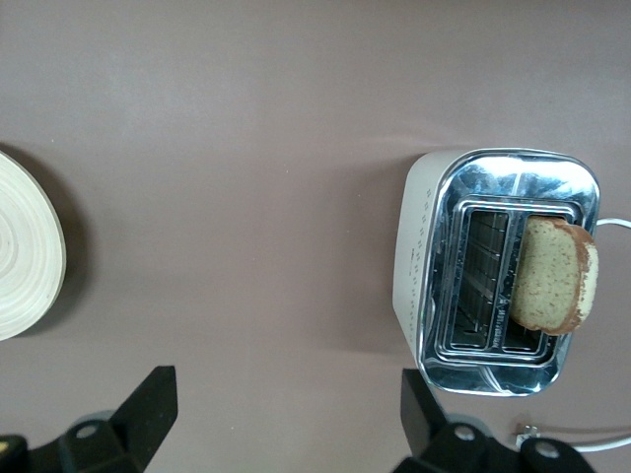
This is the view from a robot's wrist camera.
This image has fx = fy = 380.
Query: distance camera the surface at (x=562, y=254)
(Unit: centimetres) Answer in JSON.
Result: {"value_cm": 33.1}
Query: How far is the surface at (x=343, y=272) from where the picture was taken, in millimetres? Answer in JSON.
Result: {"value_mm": 556}
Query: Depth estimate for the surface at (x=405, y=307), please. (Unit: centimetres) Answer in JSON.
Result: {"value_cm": 44.4}
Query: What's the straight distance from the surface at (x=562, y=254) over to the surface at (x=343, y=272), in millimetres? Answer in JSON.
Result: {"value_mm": 289}
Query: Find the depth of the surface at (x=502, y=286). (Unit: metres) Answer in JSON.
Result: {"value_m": 0.368}
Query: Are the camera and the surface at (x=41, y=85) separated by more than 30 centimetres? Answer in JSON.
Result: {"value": true}
